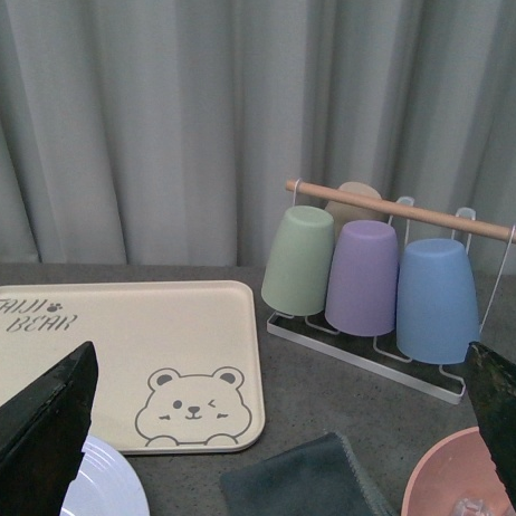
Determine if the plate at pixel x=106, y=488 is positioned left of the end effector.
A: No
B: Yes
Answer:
B: Yes
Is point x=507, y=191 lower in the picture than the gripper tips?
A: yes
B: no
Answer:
B: no
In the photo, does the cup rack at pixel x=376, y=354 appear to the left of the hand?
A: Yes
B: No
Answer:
B: No
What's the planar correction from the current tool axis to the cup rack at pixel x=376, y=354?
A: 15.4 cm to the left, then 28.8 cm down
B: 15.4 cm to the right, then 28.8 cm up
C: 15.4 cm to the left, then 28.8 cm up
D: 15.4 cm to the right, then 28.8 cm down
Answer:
D: 15.4 cm to the right, then 28.8 cm down
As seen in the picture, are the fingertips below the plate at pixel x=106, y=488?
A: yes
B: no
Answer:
B: no
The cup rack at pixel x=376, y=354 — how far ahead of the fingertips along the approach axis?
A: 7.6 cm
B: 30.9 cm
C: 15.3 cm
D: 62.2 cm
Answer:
B: 30.9 cm
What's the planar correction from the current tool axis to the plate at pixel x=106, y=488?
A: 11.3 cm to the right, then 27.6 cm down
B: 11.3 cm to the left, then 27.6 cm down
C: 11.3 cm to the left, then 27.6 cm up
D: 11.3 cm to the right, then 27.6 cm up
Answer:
B: 11.3 cm to the left, then 27.6 cm down
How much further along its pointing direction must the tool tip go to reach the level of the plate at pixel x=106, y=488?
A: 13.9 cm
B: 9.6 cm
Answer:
A: 13.9 cm
